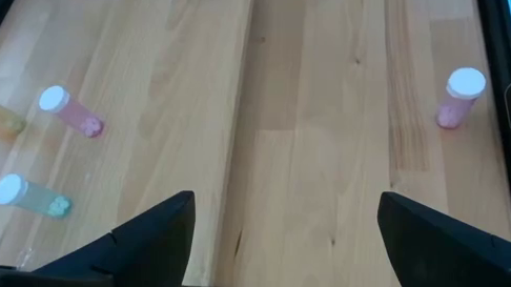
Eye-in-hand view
Q: In the wrist image, what vertical offset does the white cap near (467, 82) have from the end effector's pointing axis? Use metres.
A: 0.017 metres up
Q: Give the horizontal offset in the image from the fingertips to the pink bottle near (56, 102). Use metres.
A: 0.194 metres to the left
Q: How far left or right should I steer the arm to line up with the white cap near (467, 82)? Use metres.
A: 0.161 metres to the right
Q: How far does the hand have to reach forward to get level with the white cap near (467, 82)? Use metres.
A: about 0.179 metres
